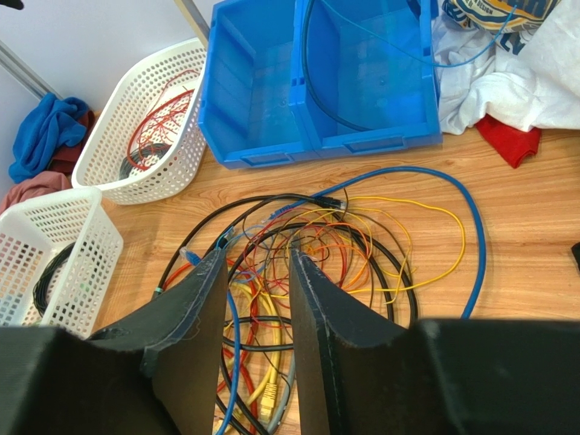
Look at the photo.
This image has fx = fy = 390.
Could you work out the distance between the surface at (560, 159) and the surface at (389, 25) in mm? approximately 294 mm
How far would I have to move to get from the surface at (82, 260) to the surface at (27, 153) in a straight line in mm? approximately 438 mm
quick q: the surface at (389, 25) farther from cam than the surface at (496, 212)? yes
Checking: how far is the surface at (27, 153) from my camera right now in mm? approximately 789 mm
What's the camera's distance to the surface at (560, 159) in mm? approximately 425 mm
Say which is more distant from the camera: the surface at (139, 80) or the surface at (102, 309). the surface at (139, 80)
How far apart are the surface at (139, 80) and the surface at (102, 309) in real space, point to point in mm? approximately 494 mm
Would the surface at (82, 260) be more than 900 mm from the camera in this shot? no
